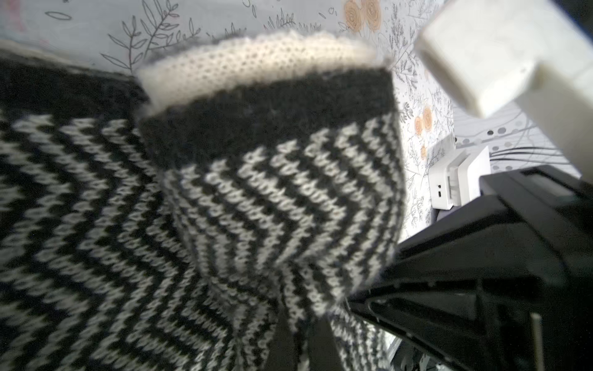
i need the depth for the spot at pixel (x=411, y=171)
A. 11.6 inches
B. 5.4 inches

A

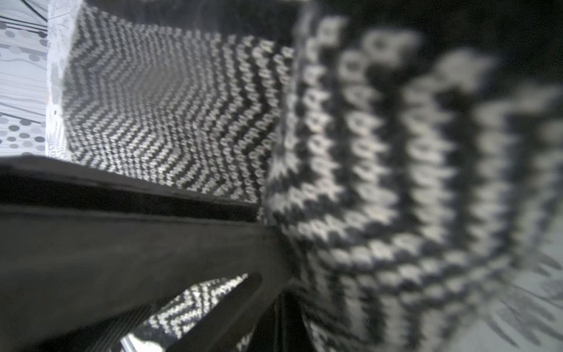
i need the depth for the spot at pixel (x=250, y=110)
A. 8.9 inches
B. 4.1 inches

B

